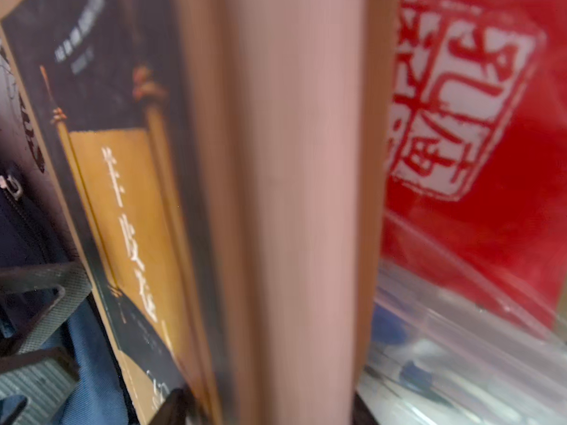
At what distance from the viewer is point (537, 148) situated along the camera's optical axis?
2.79 inches

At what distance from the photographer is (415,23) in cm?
7.2

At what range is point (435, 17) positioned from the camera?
0.231 feet

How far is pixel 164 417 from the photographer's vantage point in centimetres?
7.6

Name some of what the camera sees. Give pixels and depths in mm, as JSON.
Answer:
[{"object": "red packet", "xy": [502, 96], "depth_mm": 70}]

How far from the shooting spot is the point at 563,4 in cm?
6.3

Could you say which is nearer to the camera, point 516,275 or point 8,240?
point 516,275

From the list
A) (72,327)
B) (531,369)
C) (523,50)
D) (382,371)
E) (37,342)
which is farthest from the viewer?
(72,327)

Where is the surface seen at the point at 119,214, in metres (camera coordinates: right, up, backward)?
(-0.057, -0.001, -0.107)

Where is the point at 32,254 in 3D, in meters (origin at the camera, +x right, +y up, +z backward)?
(-0.141, -0.022, -0.168)

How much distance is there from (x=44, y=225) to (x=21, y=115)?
6.0 centimetres

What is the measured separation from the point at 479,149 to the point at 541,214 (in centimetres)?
1.9

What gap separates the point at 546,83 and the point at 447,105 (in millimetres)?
17

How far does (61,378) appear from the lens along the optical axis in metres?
0.101

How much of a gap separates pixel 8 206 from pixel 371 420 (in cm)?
20.0

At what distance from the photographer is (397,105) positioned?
3.09 inches

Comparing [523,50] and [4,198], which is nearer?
[523,50]

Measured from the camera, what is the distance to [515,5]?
6.5cm
